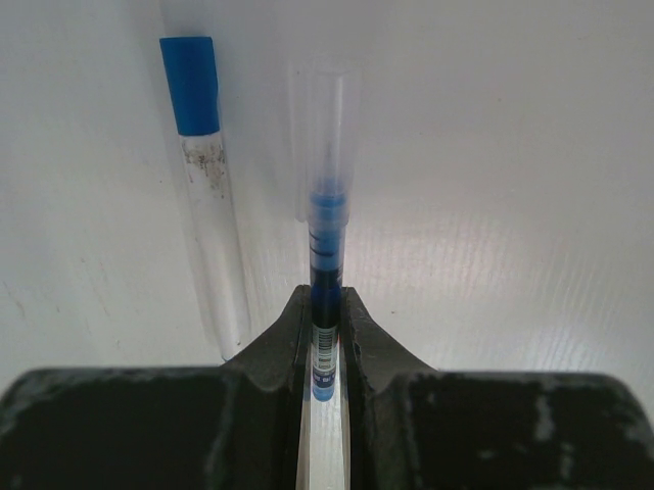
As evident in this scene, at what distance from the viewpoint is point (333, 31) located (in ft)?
0.442

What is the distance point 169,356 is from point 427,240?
0.474 feet

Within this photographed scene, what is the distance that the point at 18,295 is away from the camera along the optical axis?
0.614 feet

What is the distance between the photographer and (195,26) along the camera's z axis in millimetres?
133

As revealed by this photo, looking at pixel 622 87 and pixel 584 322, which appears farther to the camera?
pixel 584 322

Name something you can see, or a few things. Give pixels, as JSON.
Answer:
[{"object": "blue pen", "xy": [325, 240]}, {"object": "clear sleeve", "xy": [327, 123]}]

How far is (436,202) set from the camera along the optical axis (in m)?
0.166

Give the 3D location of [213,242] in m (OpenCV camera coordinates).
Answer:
(-0.049, -0.001, 0.165)

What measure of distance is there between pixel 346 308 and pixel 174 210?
0.092 meters

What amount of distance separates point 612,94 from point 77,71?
7.68 inches

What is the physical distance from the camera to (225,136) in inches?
5.97

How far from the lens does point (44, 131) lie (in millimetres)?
150

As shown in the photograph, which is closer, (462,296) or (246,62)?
(246,62)

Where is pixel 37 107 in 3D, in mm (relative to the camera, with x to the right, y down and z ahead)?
(-108, -51, 146)

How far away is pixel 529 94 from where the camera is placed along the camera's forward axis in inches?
5.73

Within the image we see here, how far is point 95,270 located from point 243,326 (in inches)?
2.84

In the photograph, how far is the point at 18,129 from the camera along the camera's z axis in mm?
149

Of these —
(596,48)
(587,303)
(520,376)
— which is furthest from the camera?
(587,303)
